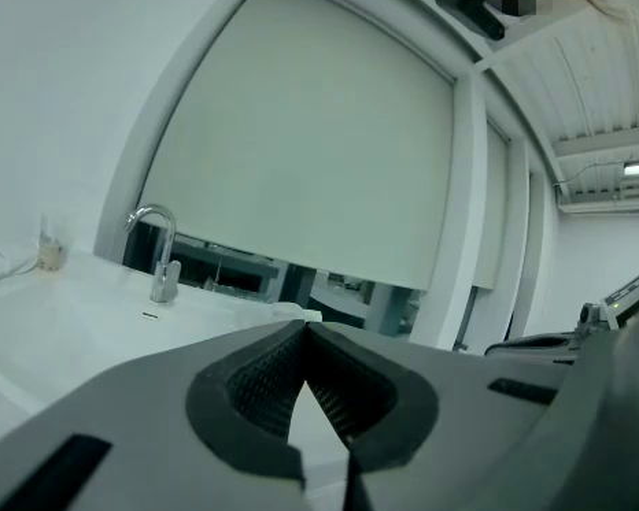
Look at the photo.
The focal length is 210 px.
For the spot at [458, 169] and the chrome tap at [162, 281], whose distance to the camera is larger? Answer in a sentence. Of the spot at [458, 169] and the chrome tap at [162, 281], the one sitting further away is the spot at [458, 169].
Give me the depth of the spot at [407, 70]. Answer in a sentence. The spot at [407, 70] has a depth from the camera of 0.975 meters.
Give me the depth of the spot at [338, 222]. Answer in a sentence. Along the camera's viewing axis, the spot at [338, 222] is 0.928 meters out.
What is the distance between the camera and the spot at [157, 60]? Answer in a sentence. The distance from the camera to the spot at [157, 60] is 0.384 meters.
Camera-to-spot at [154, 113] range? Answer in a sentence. The estimated depth of the spot at [154, 113] from the camera is 0.487 meters.
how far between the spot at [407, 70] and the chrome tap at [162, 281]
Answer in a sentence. The estimated distance from the chrome tap at [162, 281] to the spot at [407, 70] is 1.690 meters.
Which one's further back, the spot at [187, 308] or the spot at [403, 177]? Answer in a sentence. Measured from the camera, the farther of the spot at [187, 308] and the spot at [403, 177] is the spot at [403, 177].
